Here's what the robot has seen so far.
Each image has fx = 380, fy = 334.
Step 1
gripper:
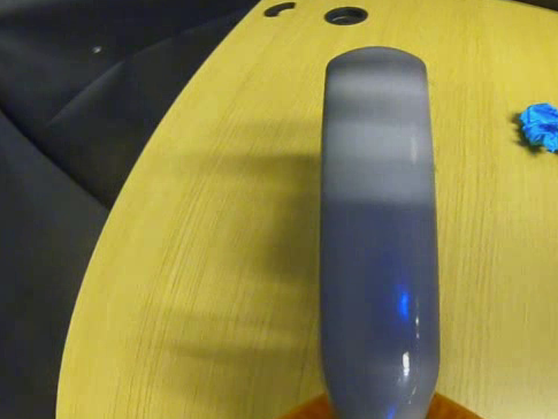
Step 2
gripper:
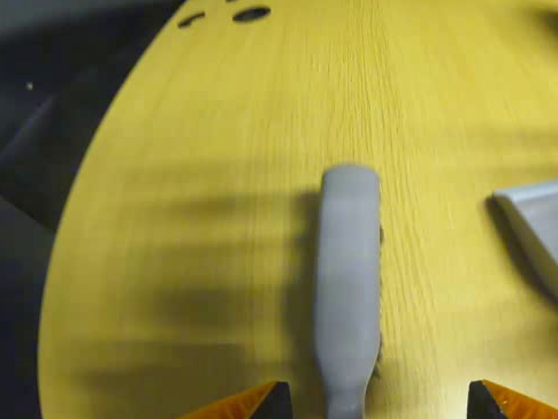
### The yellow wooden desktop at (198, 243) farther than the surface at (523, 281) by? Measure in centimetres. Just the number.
7.2

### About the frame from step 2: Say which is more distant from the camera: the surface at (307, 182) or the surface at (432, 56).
surface at (432, 56)

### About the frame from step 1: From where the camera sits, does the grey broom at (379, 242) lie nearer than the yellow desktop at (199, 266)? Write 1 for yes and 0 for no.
1

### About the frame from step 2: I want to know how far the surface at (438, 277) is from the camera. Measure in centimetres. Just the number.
22.6

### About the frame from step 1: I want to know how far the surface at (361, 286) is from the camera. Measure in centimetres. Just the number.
10.1

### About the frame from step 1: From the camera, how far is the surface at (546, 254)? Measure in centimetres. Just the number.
21.2

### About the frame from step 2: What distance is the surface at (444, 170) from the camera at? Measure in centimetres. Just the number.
26.6

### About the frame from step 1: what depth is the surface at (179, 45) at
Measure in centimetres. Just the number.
56.5

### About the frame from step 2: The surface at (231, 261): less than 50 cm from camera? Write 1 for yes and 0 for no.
1

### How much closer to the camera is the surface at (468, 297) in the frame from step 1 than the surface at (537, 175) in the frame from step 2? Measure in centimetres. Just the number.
3.3

